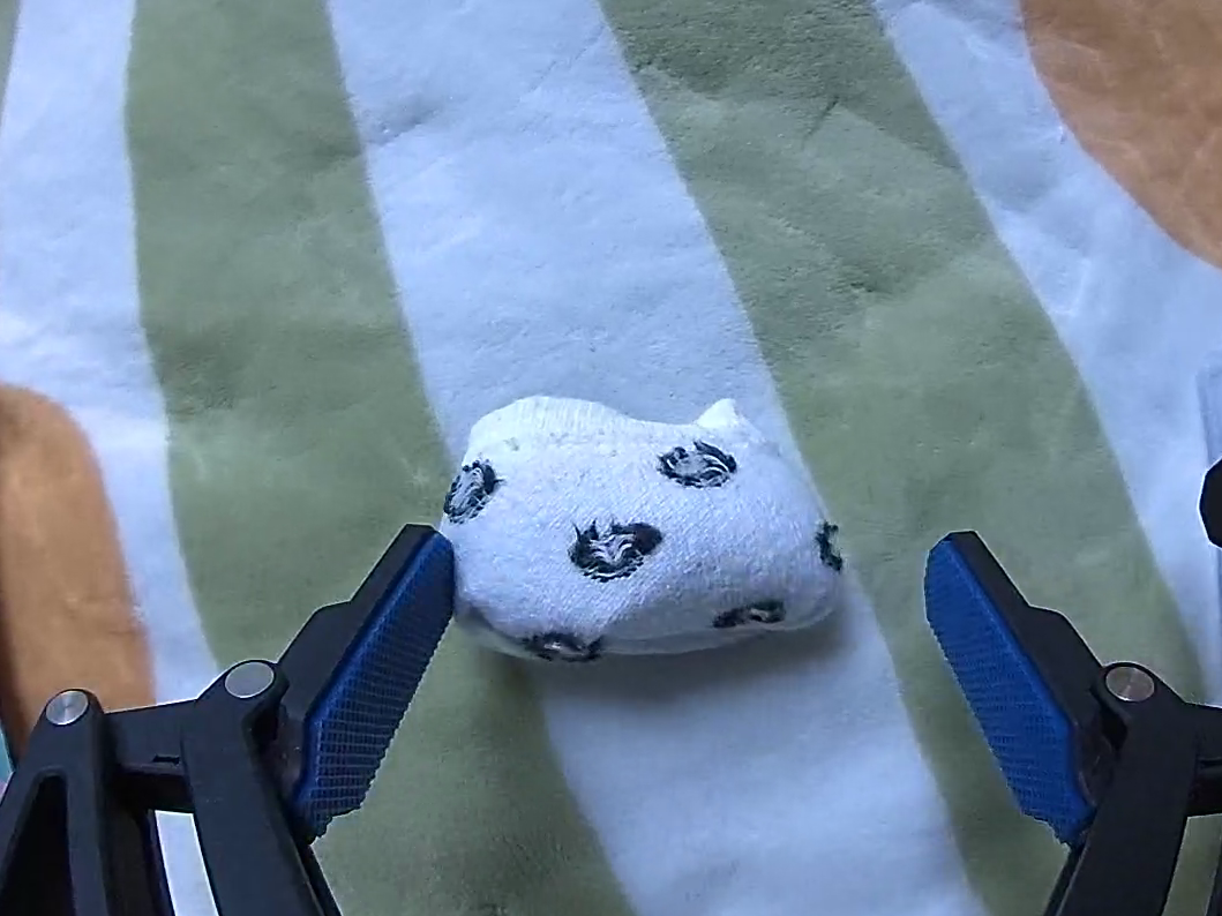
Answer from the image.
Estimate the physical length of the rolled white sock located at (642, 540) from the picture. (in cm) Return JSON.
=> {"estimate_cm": 6.5}
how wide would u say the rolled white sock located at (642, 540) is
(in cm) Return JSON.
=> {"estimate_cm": 3.7}
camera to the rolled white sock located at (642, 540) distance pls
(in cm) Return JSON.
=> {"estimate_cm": 10.3}
